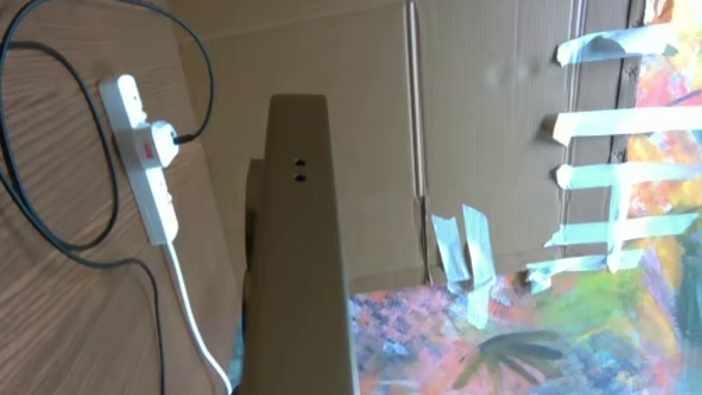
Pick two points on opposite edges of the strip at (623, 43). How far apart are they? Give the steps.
Real span ≈ 22.3 cm
Edge pixels: (558, 50), (674, 38)
Apparent span = √((674 - 558)² + (50 - 38)²) = 117 px
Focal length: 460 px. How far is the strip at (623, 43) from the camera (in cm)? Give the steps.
Depth = focal length × real span / apparent span = 460 × 22.3 / 117 = 87.7 cm
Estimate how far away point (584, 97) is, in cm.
91.8
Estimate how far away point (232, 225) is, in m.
1.023
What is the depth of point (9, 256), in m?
0.322
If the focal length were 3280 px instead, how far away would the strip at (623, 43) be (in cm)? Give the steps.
Depth = focal length × real span / apparent span = 3280 × 22.3 / 117 = 625.2 cm
